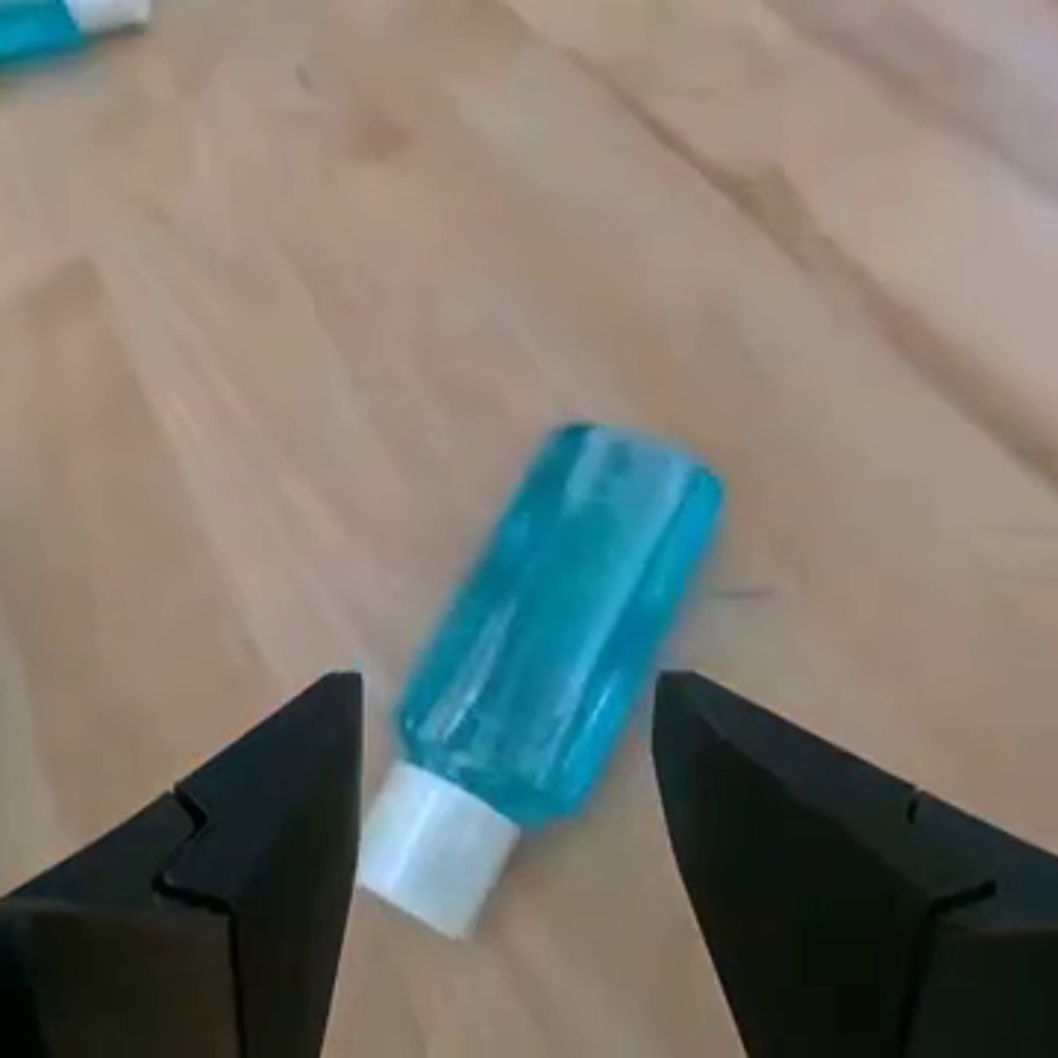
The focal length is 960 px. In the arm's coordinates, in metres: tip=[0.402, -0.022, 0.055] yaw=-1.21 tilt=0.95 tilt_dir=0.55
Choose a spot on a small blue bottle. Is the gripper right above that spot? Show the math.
Small blue bottle: at (530, 680)
Where the gripper would land: (557, 819)
Error right in the picture ≈ -0.002 m
Error up in the picture ≈ 0.021 m
Picture right, in the arm's axes = (cos(yaw), sin(yaw)) = (cos(-1.21), sin(-1.21)) = (0.353, -0.936)
Picture up, in the arm's axes = (-sin(yaw), cos(yaw)) = (0.936, 0.353)
Move = error right × picture right + error up × picture up = -0.002 × (0.353, -0.936) + 0.021 × (0.936, 0.353) = (0.019, 0.009) m
Target = tip + move = (0.402, -0.022) + (0.019, 0.009) = (0.421, -0.013) m
Distance to move = √(0.019² + 0.009²) = 0.021 m
Lined up (within 0.02 m)? 0.021 ≥ 0.02, so no
